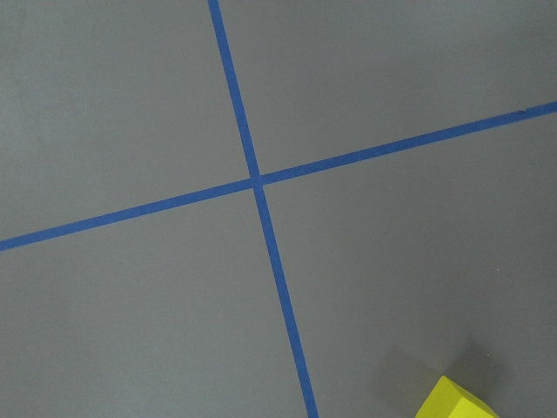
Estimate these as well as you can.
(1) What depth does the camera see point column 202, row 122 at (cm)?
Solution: about 40.7 centimeters
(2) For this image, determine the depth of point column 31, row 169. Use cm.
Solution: about 41.3 centimeters
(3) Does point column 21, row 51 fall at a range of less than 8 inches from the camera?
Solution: no
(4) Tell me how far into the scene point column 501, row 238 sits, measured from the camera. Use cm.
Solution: about 39.3 centimeters
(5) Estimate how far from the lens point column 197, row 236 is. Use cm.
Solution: about 40.6 centimeters
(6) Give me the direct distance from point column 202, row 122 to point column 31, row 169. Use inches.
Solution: about 7.2 inches
